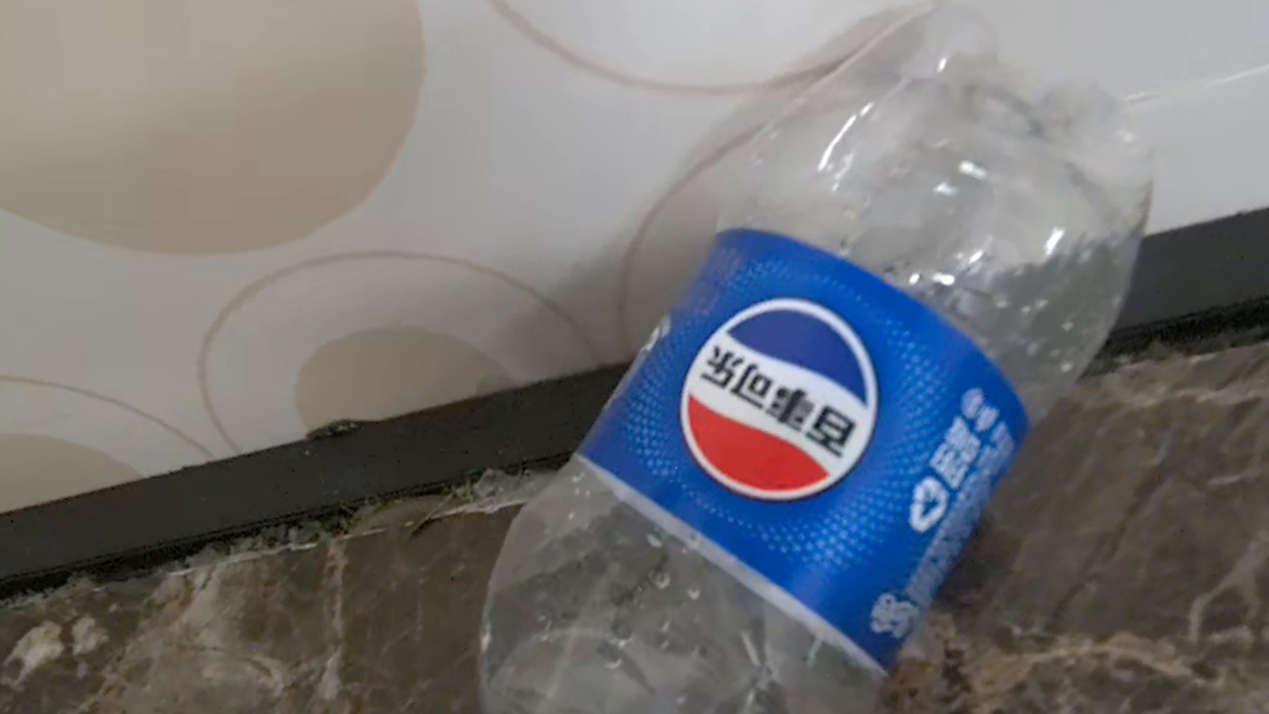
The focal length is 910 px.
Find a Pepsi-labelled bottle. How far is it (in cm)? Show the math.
Position in the image: (726, 564)
Endpoints: (582, 446), (904, 639)
Apparent size = sqrt((904 - 582)^2 + (639 - 446)^2) = 375 px
Actual size: about 5.3 cm
Depth = focal length * actual size / apparent size = 910 * 5.3 / 375 = 12.9 cm
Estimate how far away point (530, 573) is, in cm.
13.3
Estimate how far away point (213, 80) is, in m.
0.16
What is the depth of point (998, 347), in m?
0.13
